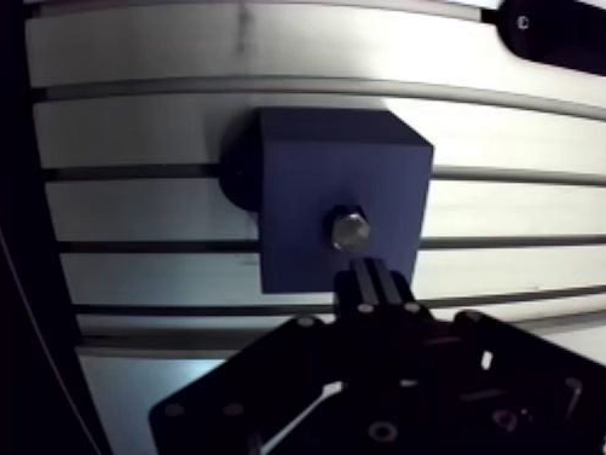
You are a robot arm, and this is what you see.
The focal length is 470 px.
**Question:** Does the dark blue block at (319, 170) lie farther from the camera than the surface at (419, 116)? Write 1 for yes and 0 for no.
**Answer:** 0

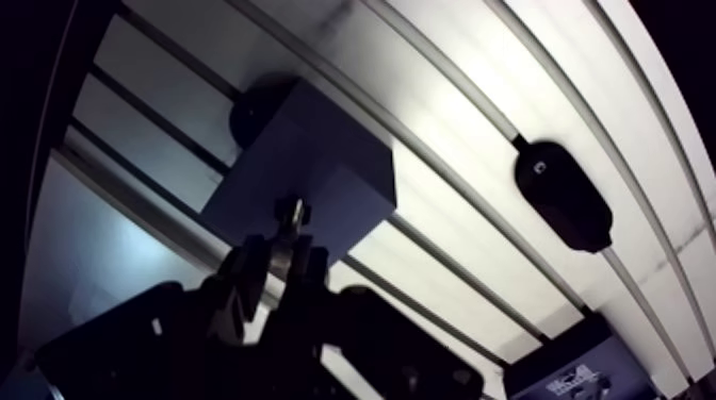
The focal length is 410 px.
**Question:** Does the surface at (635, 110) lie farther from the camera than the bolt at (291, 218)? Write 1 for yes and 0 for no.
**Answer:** 1

